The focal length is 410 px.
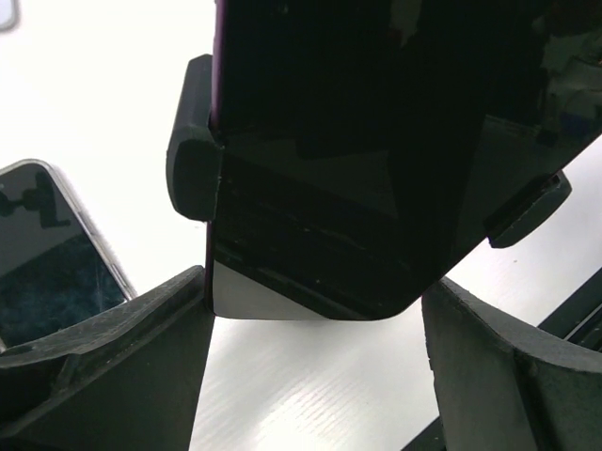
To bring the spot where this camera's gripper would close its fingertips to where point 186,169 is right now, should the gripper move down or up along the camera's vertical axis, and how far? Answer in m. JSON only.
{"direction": "up", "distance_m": 0.030}

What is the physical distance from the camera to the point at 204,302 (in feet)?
0.435

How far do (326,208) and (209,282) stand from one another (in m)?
0.045

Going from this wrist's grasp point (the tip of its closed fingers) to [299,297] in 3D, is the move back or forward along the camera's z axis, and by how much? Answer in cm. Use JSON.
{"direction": "back", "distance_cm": 2.9}

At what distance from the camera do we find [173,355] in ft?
0.363

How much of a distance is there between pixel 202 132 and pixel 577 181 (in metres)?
0.375

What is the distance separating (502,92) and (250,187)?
55mm

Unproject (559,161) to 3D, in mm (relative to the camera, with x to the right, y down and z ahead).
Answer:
(54, -13, 81)

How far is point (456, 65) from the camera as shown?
2.79 inches

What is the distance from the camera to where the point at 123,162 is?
29.7 centimetres

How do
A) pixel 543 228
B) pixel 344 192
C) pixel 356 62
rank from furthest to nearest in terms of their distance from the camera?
1. pixel 543 228
2. pixel 344 192
3. pixel 356 62

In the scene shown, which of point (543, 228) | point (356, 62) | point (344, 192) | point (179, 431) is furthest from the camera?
point (543, 228)

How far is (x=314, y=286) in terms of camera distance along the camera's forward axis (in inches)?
4.57

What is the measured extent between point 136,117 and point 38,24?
10.1cm

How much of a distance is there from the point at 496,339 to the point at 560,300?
0.974 feet

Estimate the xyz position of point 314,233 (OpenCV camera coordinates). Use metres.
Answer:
(0.004, 0.002, 0.102)

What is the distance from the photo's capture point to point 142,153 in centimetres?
30.0

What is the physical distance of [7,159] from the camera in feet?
0.944

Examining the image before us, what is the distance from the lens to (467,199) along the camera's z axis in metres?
0.091

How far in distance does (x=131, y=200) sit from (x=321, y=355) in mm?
171

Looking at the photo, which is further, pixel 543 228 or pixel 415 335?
pixel 543 228

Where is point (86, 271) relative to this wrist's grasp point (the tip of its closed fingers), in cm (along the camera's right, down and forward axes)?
(-14.3, 1.1, 11.9)

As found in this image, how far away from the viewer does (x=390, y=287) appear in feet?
0.380

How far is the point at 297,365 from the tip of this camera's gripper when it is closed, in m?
0.152

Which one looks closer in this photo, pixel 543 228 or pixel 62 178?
pixel 62 178

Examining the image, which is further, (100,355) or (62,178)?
(62,178)

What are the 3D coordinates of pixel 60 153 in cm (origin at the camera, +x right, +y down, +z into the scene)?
(-16.5, -5.0, 29.3)
